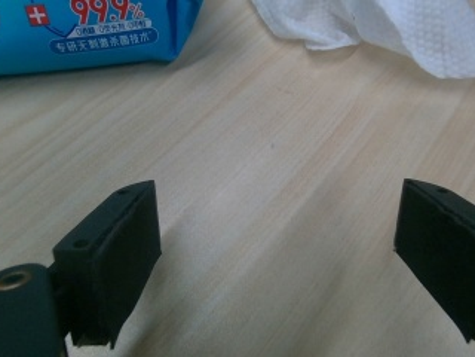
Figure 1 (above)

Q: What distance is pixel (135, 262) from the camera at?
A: approx. 7.9cm
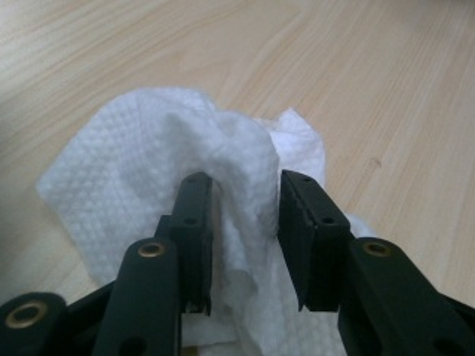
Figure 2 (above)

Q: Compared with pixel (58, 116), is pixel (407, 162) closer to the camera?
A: no
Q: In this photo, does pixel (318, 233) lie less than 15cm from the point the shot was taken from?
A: yes
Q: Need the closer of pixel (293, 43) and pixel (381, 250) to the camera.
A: pixel (381, 250)
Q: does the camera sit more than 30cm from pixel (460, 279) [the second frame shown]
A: no
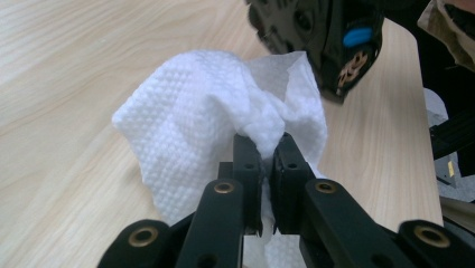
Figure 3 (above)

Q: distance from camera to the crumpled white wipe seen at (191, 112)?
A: approx. 9.4cm
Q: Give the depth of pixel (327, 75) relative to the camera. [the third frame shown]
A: approx. 10.5cm
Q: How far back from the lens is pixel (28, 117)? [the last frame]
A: approx. 13.0cm
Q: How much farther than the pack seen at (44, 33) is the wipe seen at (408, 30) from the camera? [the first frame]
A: approx. 2.9cm
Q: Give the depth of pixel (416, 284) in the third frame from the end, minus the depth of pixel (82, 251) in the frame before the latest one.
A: 2.2cm
